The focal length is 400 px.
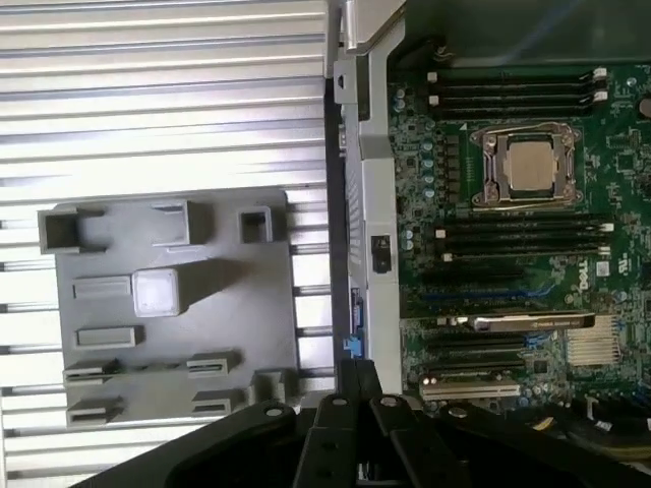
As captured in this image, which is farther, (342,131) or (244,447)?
(342,131)

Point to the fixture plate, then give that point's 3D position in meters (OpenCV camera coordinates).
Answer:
(254, 324), at (-0.065, 0.071, 0.373)

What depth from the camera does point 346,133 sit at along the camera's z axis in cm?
30.6

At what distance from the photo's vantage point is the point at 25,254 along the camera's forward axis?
37.8cm

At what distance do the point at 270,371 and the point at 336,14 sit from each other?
294 mm

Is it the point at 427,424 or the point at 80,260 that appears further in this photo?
the point at 80,260

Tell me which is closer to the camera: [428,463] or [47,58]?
[428,463]

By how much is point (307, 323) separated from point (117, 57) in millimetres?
312

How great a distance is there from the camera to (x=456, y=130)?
359 millimetres

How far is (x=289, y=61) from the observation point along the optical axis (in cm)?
37.5

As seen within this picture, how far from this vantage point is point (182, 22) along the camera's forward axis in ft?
1.23

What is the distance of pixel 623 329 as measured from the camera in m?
0.36

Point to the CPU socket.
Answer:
(529, 169)

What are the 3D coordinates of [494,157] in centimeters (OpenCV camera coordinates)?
(15.1, -8.1, 35.4)

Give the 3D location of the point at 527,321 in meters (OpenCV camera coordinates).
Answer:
(0.148, 0.054, 0.292)

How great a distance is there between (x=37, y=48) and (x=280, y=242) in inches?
11.70

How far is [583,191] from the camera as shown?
1.180 feet

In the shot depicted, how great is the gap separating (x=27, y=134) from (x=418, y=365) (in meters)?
0.43

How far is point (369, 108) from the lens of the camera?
22.4 centimetres
